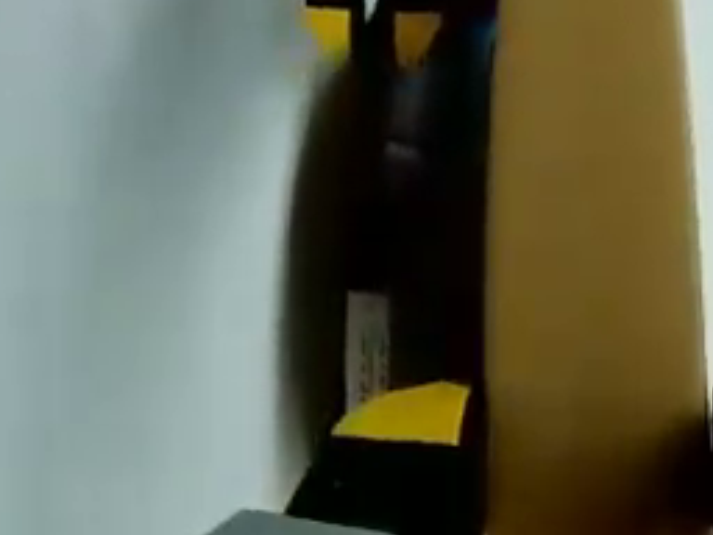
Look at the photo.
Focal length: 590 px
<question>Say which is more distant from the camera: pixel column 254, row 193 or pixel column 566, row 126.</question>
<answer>Pixel column 254, row 193</answer>
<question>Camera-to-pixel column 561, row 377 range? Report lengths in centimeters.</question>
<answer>10.5cm</answer>
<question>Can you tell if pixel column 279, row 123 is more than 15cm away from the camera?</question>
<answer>Yes</answer>
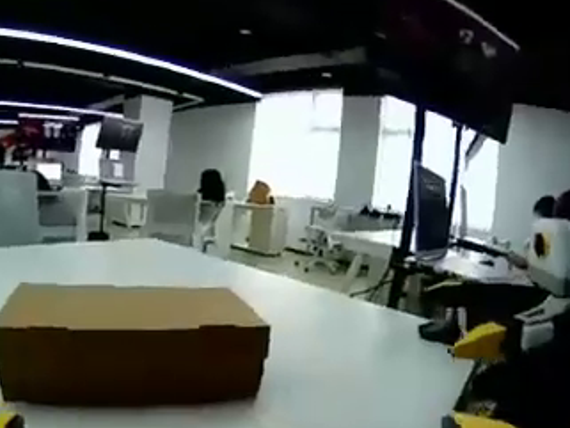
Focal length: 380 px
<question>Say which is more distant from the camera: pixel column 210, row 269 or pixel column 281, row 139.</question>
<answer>Pixel column 281, row 139</answer>
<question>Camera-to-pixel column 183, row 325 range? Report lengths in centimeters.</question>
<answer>35.9cm</answer>
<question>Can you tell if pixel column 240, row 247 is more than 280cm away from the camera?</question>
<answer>Yes</answer>
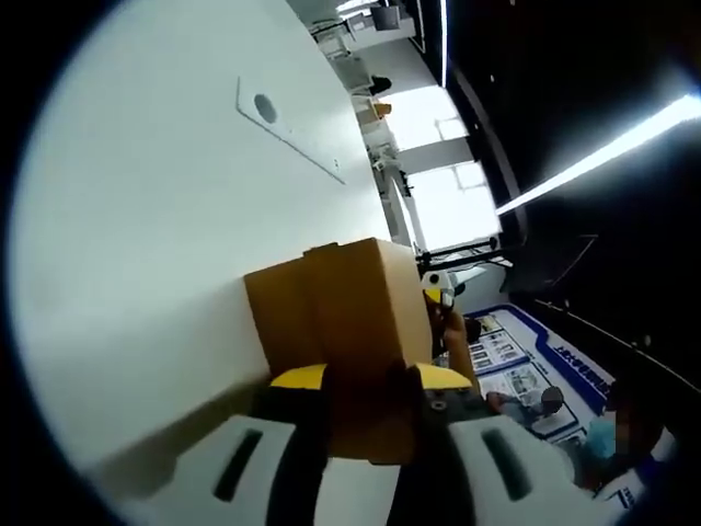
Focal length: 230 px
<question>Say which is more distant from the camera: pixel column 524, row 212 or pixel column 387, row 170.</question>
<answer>Pixel column 387, row 170</answer>
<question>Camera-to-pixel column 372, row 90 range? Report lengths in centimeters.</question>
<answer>256.6cm</answer>
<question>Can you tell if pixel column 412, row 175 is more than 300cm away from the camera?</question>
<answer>Yes</answer>
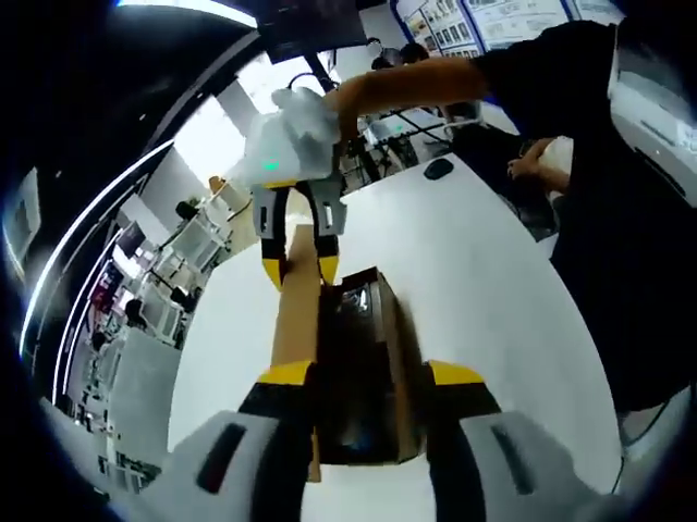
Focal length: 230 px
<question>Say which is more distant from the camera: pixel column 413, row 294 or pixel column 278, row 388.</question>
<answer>Pixel column 413, row 294</answer>
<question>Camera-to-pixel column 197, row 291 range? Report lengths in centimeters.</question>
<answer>276.5cm</answer>
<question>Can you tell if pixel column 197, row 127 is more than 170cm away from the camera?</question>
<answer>Yes</answer>
